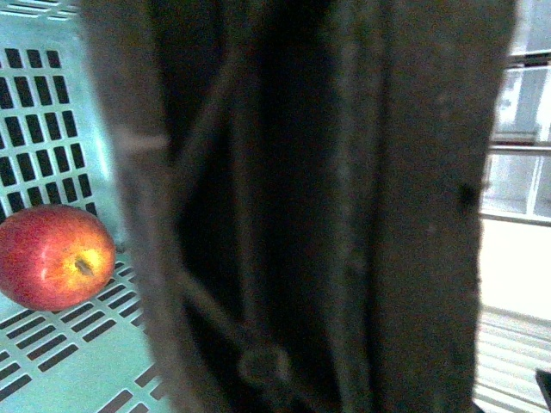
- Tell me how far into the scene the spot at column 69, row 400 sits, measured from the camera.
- Roughly 195 mm
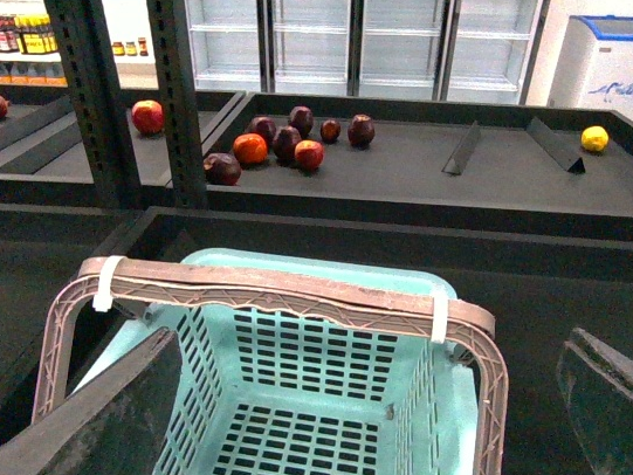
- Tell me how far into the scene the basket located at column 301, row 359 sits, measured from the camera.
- Roughly 558 mm
